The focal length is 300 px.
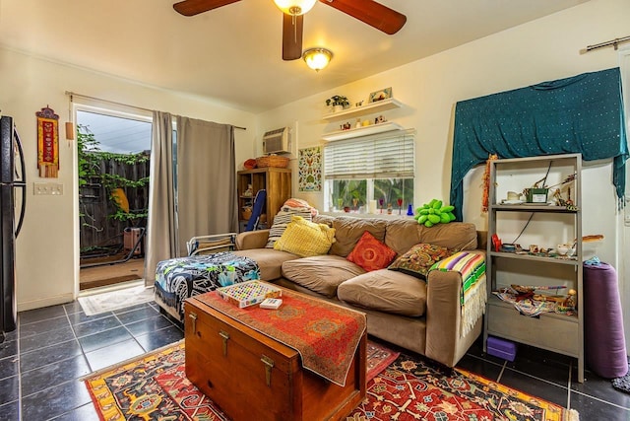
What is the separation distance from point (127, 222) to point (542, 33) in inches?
234

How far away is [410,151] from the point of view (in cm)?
301

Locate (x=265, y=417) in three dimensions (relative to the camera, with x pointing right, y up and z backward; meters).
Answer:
(-0.21, -0.87, -1.25)

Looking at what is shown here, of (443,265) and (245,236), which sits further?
(245,236)

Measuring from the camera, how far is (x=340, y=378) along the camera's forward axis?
1.26 metres

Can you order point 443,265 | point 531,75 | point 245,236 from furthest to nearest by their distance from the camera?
1. point 245,236
2. point 531,75
3. point 443,265

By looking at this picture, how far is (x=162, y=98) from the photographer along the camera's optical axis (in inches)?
146

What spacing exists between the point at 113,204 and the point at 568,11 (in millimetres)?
6039

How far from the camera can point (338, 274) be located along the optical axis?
249 centimetres

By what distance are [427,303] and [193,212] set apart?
315 centimetres

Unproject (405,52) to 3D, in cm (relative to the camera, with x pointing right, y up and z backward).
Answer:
(84, 146, -274)

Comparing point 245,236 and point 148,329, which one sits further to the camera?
point 245,236

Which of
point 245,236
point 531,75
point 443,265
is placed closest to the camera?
point 443,265

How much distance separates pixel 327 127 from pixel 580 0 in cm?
243

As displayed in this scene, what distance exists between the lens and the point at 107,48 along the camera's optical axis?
2654 mm

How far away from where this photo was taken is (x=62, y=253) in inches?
120

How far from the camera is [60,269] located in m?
3.04

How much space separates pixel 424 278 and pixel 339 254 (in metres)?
1.11

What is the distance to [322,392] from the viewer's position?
1.31m

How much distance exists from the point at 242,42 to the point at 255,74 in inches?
26.7

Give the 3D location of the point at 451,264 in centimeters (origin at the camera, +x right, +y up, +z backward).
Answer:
(85, -34, -184)

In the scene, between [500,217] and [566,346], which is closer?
[566,346]

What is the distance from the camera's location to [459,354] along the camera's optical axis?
1810 millimetres
